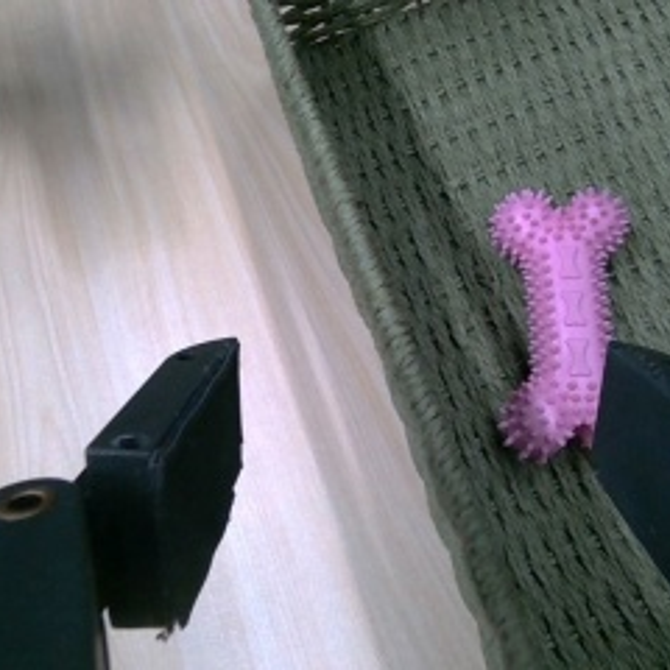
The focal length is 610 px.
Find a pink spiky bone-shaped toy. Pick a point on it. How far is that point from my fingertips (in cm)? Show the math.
Where the fingertips would meet: pixel (407, 370), depth: about 11.2 cm
Pink spiky bone-shaped toy: pixel (559, 244), depth: about 25.0 cm
Forward = object depth - fingertip depth = 25.0 - 11.2 = 13.8 cm
Right of the fingertips: about 7.4 cm
Down from the fingertips: about -4.4 cm
Straight-line distance = sqrt(forward^2 + right^2 + down^2) = sqrt(13.8^2 + 7.4^2 + (-4.4)^2) = 16.3 cm
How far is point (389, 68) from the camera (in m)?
0.330
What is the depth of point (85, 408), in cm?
29.6
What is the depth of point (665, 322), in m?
0.262
